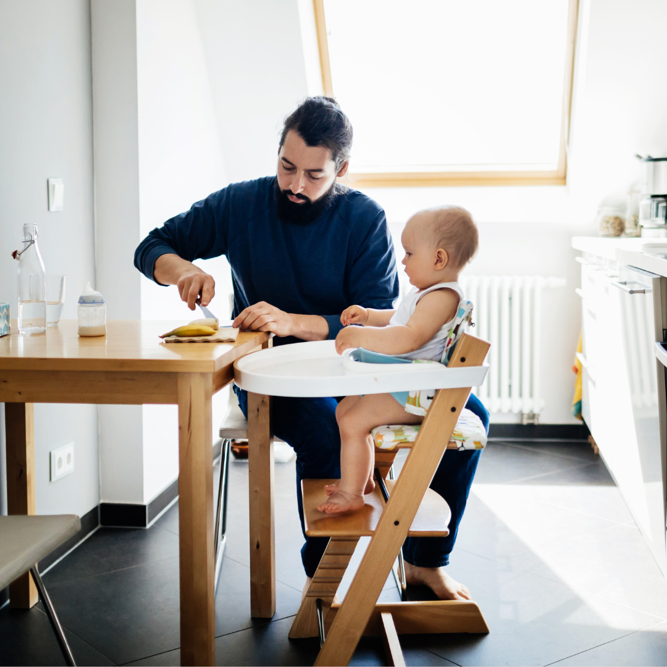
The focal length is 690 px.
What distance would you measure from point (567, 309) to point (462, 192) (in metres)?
0.81

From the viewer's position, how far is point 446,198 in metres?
3.66

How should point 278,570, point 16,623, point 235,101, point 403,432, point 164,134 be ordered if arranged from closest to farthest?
1. point 403,432
2. point 16,623
3. point 278,570
4. point 164,134
5. point 235,101

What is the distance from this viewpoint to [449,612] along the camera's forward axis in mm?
1725

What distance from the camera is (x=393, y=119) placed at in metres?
3.71

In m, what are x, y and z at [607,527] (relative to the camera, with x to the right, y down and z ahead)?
(0.96, 0.68, 2.43)

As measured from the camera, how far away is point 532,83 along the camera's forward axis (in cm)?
354

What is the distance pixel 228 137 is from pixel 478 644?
2.51 m

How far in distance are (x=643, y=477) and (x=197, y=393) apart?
1458 millimetres

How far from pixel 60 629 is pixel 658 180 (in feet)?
9.52

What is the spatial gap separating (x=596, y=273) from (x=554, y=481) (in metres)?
0.90

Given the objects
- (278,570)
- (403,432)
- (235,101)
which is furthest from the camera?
(235,101)

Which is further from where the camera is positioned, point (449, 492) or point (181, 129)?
point (181, 129)

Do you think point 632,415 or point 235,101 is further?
point 235,101

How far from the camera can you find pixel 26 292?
160 cm

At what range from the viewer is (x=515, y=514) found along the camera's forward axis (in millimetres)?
2561

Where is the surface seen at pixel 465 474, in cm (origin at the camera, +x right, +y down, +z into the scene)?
(35, 37, 182)

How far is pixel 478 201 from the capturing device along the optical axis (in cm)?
360

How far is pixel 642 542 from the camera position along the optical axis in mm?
2295

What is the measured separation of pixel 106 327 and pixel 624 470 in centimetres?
178

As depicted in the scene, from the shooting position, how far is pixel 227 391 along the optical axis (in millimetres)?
3674

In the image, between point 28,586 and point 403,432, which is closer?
point 403,432

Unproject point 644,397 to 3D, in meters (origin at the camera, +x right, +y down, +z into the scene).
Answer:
(0.87, 0.18, 1.94)
